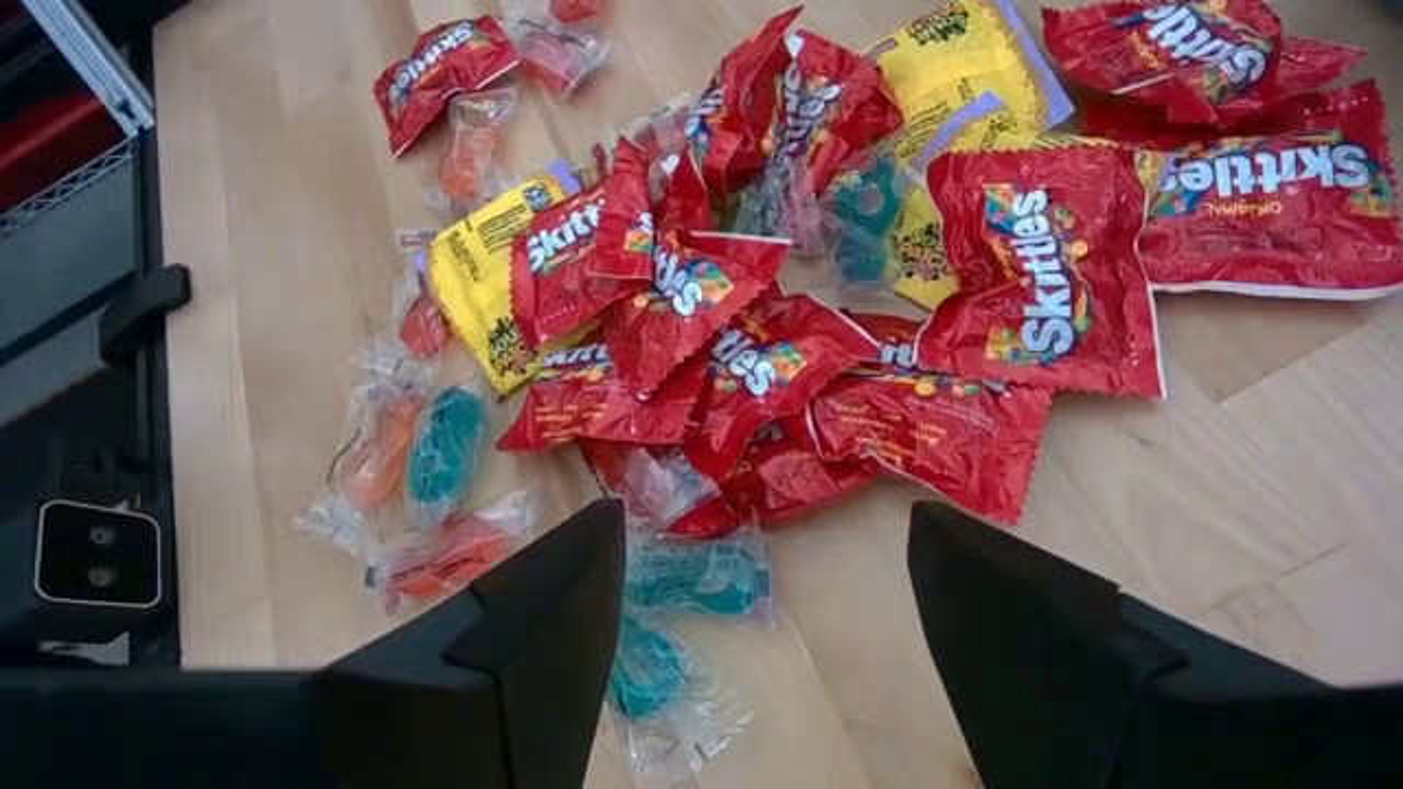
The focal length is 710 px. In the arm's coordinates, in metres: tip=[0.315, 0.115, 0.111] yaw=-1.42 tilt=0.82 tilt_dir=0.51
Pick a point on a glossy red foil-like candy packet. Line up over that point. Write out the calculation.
Glossy red foil-like candy packet: pixel (948, 428)
Spot straight below the gripper: (882, 607)
Error right in the picture ≈ 0.025 m
Error up in the picture ≈ 0.047 m
Picture right, in the arm's axes = (cos(yaw), sin(yaw)) = (cos(-1.42), sin(-1.42)) = (0.150, -0.989)
Picture up, in the arm's axes = (-sin(yaw), cos(yaw)) = (0.989, 0.150)
Move = error right × picture right + error up × picture up = 0.025 × (0.150, -0.989) + 0.047 × (0.989, 0.150) = (0.050, -0.018) m
Target = tip + move = (0.315, 0.115) + (0.050, -0.018) = (0.365, 0.097) m
Distance to move = √(0.050² + (-0.018)²) = 0.053 m
Lined up before the move (within 0.02 m)? 0.053 ≥ 0.02, so no
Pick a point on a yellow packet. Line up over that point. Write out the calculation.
Yellow packet: pixel (470, 253)
Spot straight below the gripper: (882, 607)
Error right in the picture ≈ -0.150 m
Error up in the picture ≈ 0.144 m
Picture right, in the arm's axes = (cos(yaw), sin(yaw)) = (cos(-1.42), sin(-1.42)) = (0.150, -0.989)
Picture up, in the arm's axes = (-sin(yaw), cos(yaw)) = (0.989, 0.150)
Move = error right × picture right + error up × picture up = -0.150 × (0.150, -0.989) + 0.144 × (0.989, 0.150) = (0.120, 0.170) m
Target = tip + move = (0.315, 0.115) + (0.120, 0.170) = (0.435, 0.285) m
Distance to move = √(0.120² + 0.170²) = 0.208 m
Lined up before the move (within 0.02 m)? 0.208 ≥ 0.02, so no
